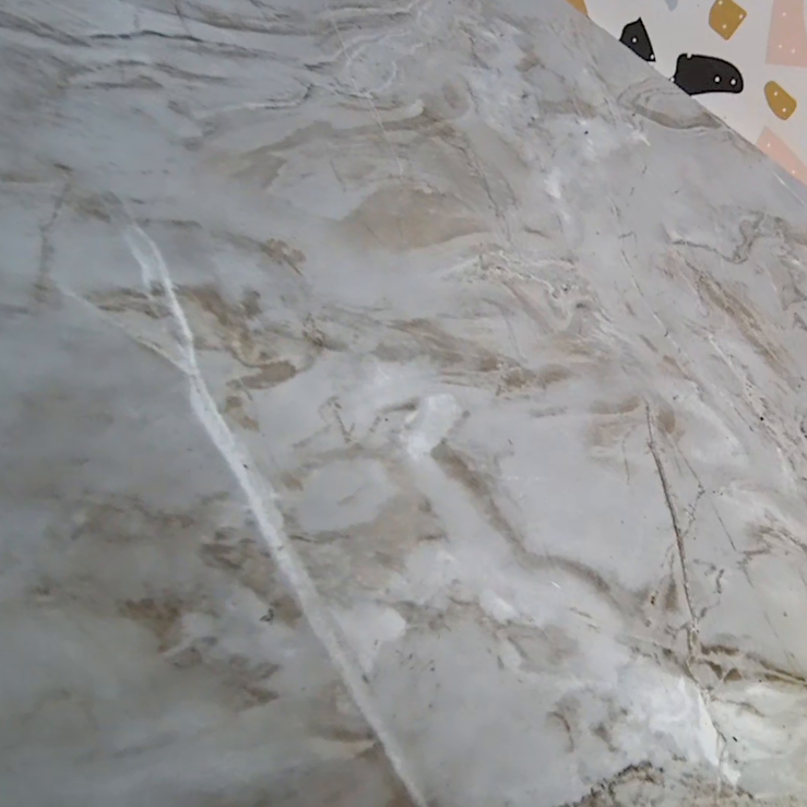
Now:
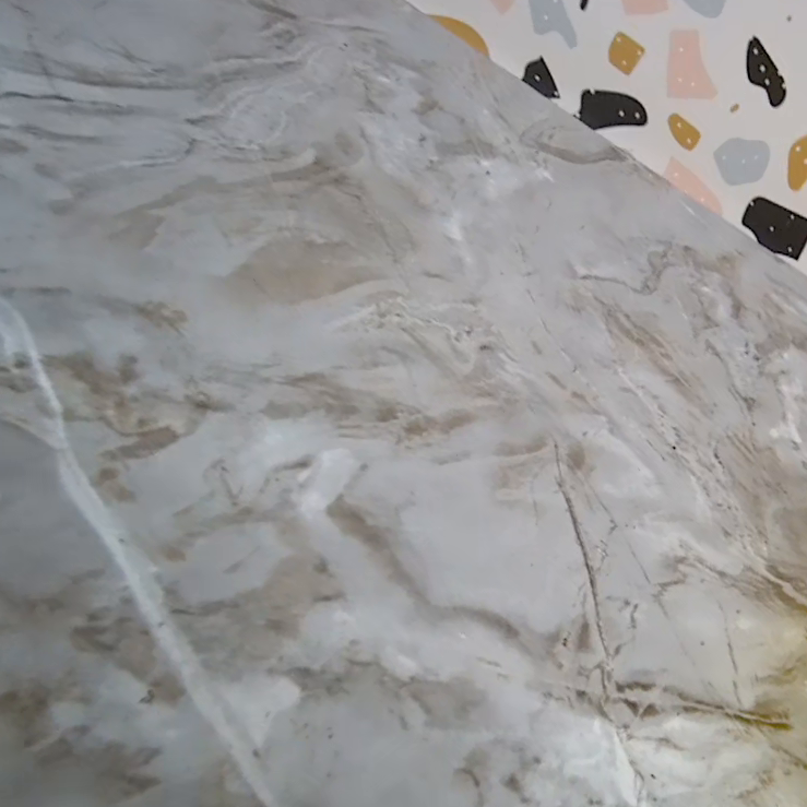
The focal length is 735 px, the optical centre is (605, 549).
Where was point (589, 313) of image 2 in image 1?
[680, 279]
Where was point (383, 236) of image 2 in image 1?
[486, 189]
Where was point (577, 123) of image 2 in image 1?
[672, 87]
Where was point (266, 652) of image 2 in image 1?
[375, 583]
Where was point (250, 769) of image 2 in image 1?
[360, 693]
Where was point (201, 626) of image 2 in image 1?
[316, 553]
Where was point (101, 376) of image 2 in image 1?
[227, 308]
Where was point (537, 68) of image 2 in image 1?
[635, 29]
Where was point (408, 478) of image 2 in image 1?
[507, 428]
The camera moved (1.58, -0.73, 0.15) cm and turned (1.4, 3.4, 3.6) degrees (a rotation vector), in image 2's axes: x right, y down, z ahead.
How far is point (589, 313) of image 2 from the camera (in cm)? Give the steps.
In image 1: (680, 279)
Lens distortion: small, but non-square pixels can throw off triangulation
Depth ≈ 35.7 cm
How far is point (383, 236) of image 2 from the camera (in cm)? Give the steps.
In image 1: (486, 189)
Lens distortion: small, but non-square pixels can throw off triangulation
Depth ≈ 30.6 cm
